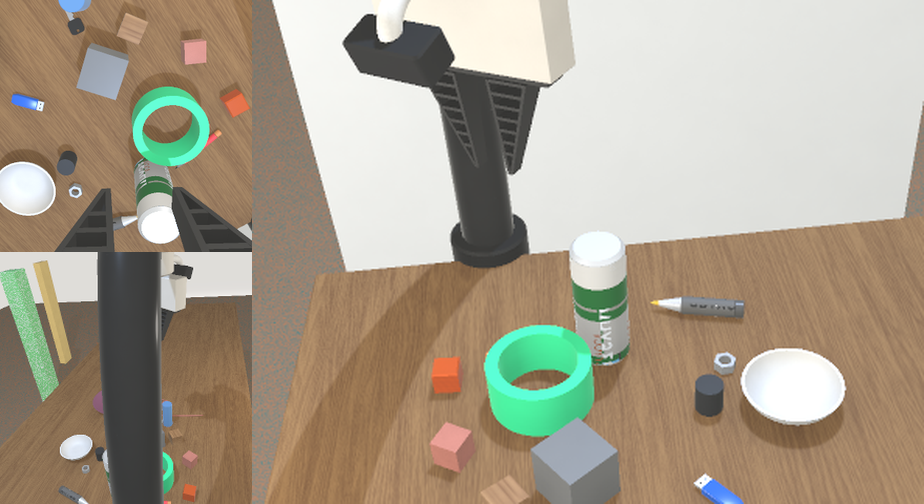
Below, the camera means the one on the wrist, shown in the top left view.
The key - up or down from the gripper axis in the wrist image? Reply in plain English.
Go up to aim at the key.
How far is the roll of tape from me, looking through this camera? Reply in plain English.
18.0 in, roughly.
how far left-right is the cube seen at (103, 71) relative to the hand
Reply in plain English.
Maybe 0.5 in left.
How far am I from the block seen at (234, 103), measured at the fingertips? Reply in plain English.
Estimated at 13.5 in.
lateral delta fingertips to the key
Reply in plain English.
Something like 2.0 in left.
